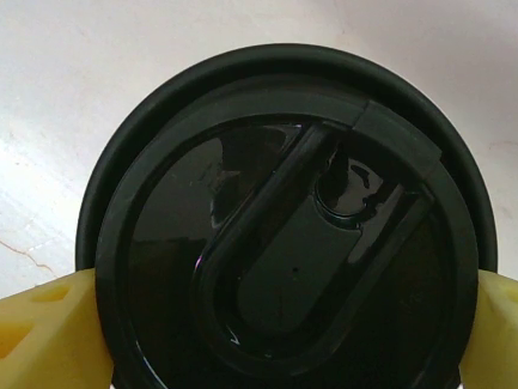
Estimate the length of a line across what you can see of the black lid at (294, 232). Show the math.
Physical span ≈ 8.2 cm
Endpoints: (79, 232), (493, 232)
Span in pixels = 493 - 79 = 414 px
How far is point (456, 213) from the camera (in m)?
0.083
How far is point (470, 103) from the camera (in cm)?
21.3
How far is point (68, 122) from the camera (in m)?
0.215
